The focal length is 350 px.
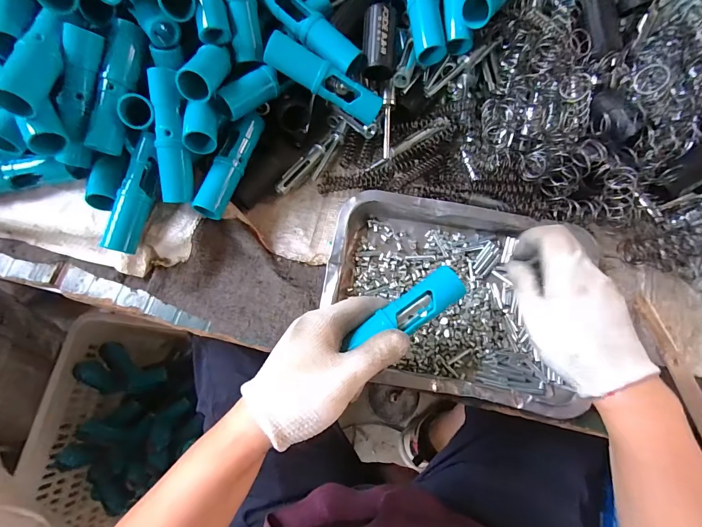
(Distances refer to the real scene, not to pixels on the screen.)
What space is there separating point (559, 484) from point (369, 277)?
0.362 meters

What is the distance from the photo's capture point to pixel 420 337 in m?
0.345

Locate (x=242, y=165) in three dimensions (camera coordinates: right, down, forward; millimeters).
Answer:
(-113, -103, 365)

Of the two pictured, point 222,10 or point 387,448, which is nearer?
point 222,10

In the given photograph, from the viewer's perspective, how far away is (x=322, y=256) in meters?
0.380

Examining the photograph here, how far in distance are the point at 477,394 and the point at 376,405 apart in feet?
1.947

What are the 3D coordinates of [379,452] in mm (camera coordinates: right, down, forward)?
(67, 448, 826)

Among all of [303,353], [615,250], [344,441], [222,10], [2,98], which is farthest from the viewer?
[344,441]

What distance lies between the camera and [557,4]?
1.104ft

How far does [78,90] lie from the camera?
315 millimetres

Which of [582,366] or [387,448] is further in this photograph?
[387,448]

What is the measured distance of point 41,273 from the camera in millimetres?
388

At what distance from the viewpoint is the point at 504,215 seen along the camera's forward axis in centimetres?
34.7

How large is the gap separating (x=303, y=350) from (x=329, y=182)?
22.3 cm

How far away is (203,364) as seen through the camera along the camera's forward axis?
1.490 feet

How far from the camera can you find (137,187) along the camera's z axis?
335 millimetres

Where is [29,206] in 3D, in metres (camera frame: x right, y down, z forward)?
(-0.334, -0.059, 0.363)

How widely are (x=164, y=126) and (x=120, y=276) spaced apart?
0.167 meters

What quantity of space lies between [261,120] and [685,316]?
482 mm

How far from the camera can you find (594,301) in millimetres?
255

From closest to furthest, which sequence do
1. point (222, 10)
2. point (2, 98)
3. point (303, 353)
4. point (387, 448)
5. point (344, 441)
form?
point (303, 353), point (2, 98), point (222, 10), point (344, 441), point (387, 448)

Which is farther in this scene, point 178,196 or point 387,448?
point 387,448

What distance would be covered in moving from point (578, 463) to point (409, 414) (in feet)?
1.491
